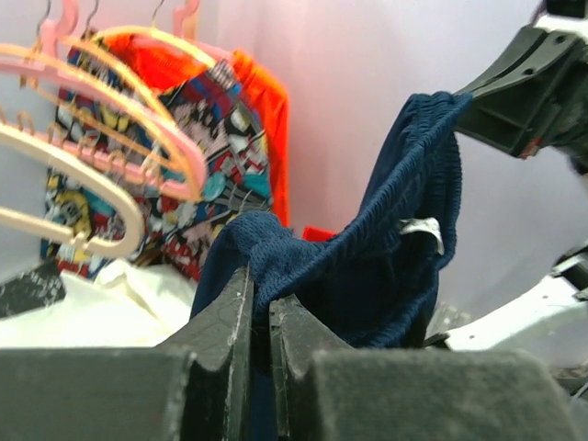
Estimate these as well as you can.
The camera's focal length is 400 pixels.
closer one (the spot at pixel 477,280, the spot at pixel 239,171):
spot at pixel 239,171
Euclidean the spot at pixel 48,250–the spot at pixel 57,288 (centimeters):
11
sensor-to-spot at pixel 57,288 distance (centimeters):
76
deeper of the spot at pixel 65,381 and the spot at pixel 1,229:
spot at pixel 1,229
